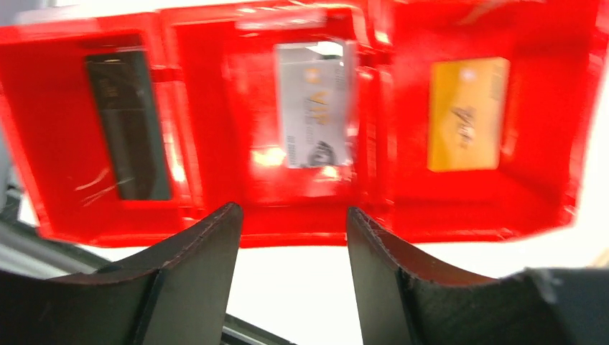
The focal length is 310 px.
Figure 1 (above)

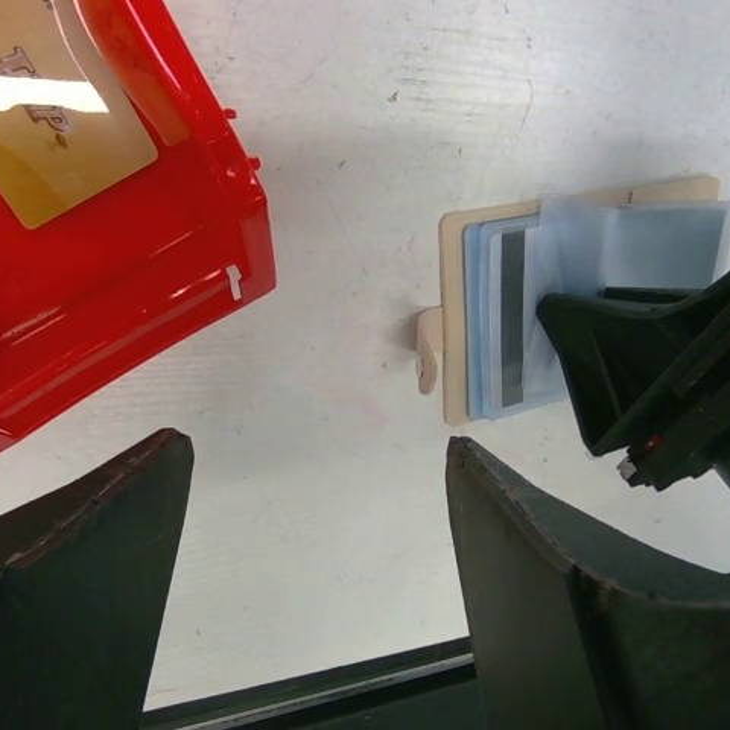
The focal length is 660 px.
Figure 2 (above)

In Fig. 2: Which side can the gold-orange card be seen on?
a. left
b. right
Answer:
a
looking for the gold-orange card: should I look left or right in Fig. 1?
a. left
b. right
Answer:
b
